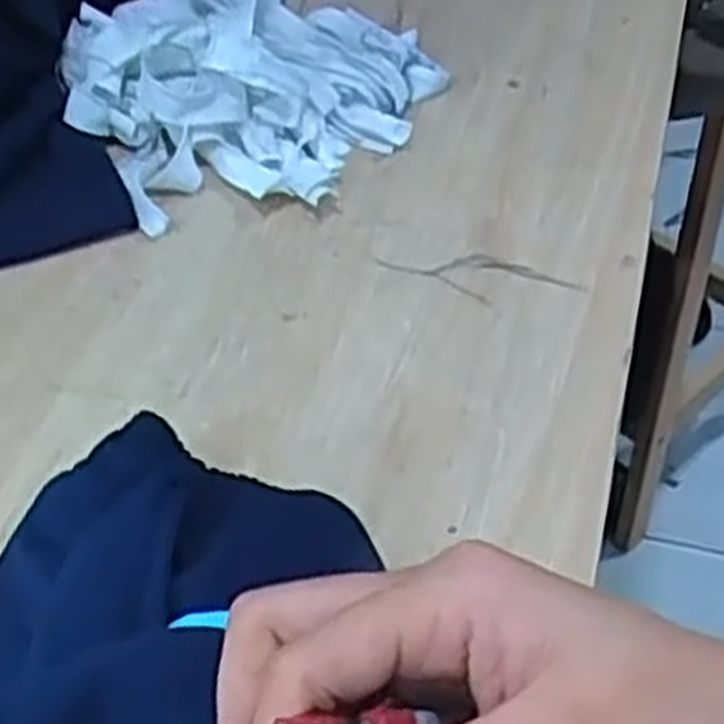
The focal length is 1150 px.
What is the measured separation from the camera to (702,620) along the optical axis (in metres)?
1.382

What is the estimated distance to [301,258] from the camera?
59.2cm

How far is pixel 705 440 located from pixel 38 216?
1.135 meters

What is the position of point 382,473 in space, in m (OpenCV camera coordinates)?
(0.009, 0.049, 0.501)

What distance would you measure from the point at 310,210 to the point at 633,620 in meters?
0.389

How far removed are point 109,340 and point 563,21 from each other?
0.378 m

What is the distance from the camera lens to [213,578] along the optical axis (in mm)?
400

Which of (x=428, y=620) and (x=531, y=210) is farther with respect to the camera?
(x=531, y=210)

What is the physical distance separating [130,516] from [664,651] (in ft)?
0.692

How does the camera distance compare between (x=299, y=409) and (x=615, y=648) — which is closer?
(x=615, y=648)

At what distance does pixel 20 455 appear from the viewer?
0.502 m

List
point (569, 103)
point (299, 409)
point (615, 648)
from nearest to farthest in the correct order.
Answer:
point (615, 648) → point (299, 409) → point (569, 103)

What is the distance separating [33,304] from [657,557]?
3.347 feet

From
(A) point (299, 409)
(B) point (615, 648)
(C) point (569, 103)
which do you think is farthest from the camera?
(C) point (569, 103)

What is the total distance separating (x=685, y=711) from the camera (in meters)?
0.242

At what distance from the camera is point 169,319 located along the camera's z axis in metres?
0.562

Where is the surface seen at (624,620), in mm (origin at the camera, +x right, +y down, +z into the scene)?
(58, 57, 254)

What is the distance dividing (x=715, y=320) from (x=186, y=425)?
1.292m

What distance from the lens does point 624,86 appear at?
69.4cm

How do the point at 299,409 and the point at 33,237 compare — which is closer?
the point at 299,409

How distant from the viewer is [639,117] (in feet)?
2.208

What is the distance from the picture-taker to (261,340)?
1.816 feet

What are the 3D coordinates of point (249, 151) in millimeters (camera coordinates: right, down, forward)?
(-61, -113, 628)
